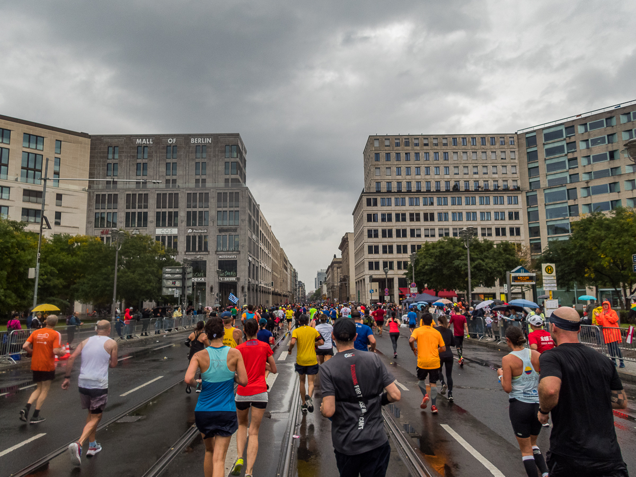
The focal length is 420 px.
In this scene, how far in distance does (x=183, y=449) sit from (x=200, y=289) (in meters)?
62.5

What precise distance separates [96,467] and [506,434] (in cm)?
588

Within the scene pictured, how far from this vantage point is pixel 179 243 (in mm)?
67812

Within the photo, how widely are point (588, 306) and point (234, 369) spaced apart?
74.9ft

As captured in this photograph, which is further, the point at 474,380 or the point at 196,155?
the point at 196,155

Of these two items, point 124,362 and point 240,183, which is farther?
point 240,183

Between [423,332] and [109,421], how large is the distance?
5803mm

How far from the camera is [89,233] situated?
69312 mm

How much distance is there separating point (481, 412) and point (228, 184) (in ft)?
220

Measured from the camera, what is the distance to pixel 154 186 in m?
68.9

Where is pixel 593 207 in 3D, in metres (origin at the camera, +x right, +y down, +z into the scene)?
(40.89, -4.60, 62.78)

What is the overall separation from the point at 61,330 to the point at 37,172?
206ft

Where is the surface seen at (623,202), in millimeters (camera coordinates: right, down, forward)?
(43090, -5045, 59625)

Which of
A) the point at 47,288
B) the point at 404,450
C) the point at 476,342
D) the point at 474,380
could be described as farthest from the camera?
the point at 47,288

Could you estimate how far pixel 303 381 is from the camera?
26.6 feet

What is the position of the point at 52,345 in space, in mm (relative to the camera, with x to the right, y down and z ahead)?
(-4799, 1938, 7633)

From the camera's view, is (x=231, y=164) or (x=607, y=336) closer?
(x=607, y=336)

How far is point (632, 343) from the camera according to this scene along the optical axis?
43.4 ft

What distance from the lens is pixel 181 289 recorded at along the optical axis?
1389 inches

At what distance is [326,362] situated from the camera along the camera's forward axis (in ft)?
11.0

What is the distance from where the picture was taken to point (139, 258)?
132 ft

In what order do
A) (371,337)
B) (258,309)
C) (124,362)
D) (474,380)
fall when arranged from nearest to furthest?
1. (371,337)
2. (474,380)
3. (124,362)
4. (258,309)

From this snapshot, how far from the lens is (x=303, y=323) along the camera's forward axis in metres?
8.41
